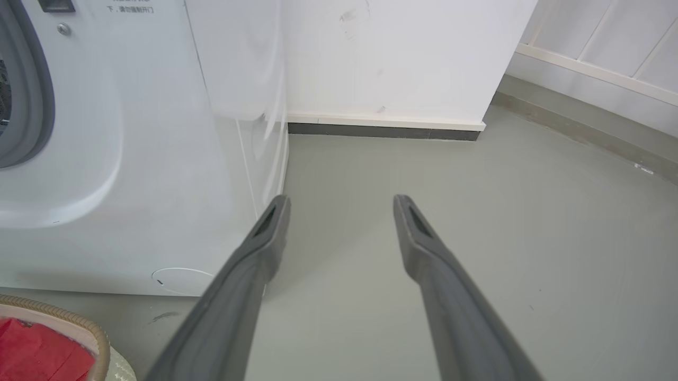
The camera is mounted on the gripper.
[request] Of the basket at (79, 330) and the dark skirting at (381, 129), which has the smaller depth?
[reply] The basket
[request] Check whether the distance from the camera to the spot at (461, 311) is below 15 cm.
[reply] Yes
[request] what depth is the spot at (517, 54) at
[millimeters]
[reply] 1219 mm
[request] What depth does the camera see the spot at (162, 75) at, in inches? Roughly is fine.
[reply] 7 in
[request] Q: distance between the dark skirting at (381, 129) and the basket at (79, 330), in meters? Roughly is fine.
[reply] 0.86 m
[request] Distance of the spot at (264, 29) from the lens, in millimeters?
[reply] 411 mm
